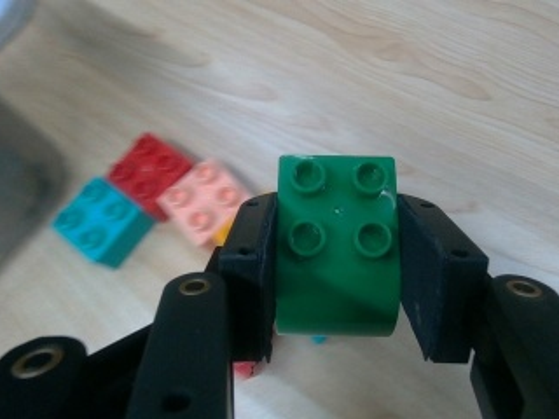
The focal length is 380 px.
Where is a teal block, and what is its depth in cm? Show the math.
Pixel: (102, 222)
Endpoints: (73, 199), (132, 249)
Apparent size = √((132 − 73)² + (249 − 199)²) = 77 px
Physical size ≈ 3.5 cm
Depth = focal length × physical size ÷ apparent size = 380 × 3.5 ÷ 77 = 17.3 cm
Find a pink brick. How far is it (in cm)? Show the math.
Pixel: (200, 203)
Endpoints: (178, 224), (230, 173)
Apparent size = √((230 − 178)² + (224 − 173)²) = 73 px
Physical size ≈ 3.3 cm
Depth = focal length × physical size ÷ apparent size = 380 × 3.3 ÷ 73 = 17.2 cm
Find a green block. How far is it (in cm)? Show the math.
Pixel: (338, 283)
Endpoints: (338, 157), (338, 334)
Apparent size = 334 − 157 = 177 px
Physical size ≈ 5.1 cm
Depth = focal length × physical size ÷ apparent size = 380 × 5.1 ÷ 177 = 10.9 cm
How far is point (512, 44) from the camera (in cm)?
20.5
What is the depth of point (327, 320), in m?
0.10
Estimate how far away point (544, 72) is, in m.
0.20
